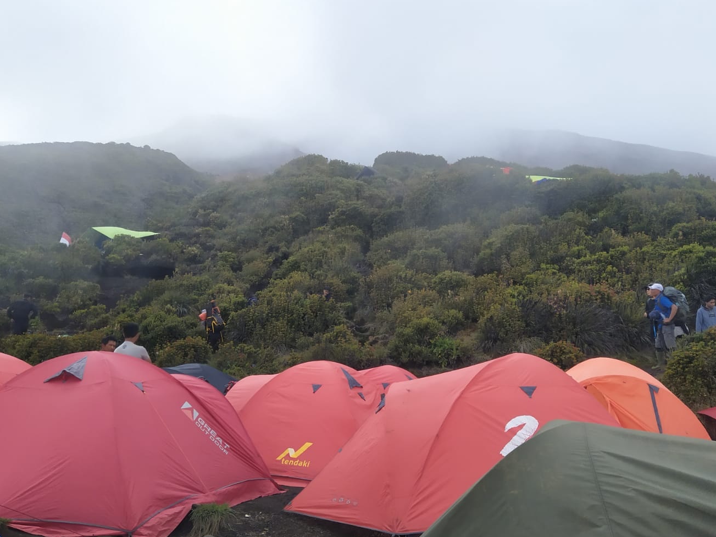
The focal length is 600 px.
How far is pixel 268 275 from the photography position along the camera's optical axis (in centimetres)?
2084

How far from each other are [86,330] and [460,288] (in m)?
10.5

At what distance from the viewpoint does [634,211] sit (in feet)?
58.3

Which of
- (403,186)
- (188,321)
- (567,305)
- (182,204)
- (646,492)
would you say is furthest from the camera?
(182,204)

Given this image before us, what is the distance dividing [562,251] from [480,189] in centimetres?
754

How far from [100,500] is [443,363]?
772 cm

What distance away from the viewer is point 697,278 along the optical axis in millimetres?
12562

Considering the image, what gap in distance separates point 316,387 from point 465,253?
10.9m

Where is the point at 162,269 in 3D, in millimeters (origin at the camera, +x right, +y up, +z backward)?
(-7624, -20, -23782)

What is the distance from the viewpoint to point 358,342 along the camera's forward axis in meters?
13.5

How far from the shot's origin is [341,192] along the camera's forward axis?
90.5ft

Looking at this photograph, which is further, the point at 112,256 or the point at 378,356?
the point at 112,256

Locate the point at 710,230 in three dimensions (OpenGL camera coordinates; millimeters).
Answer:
(8743, 940, -14809)

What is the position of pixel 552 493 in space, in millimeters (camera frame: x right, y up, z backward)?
(975, -1125, -3014)

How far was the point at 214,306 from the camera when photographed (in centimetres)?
1495

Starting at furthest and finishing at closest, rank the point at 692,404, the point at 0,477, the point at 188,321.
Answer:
the point at 188,321 > the point at 692,404 > the point at 0,477

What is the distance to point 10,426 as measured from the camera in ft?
17.8

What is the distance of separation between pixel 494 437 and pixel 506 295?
835 centimetres

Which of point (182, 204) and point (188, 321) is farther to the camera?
point (182, 204)

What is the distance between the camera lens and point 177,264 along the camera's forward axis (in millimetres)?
23960

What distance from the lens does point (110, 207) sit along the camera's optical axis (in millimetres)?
38772

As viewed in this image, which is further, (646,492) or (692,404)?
(692,404)

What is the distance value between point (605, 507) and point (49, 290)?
21.6 m
